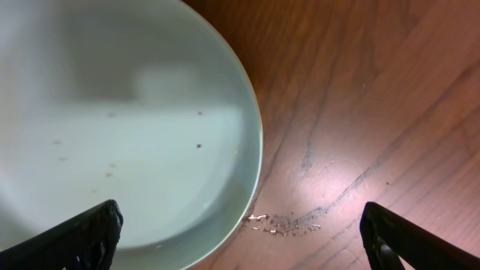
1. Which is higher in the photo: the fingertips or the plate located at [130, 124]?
The plate located at [130, 124].
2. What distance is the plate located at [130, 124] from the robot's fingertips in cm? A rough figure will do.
~10 cm.
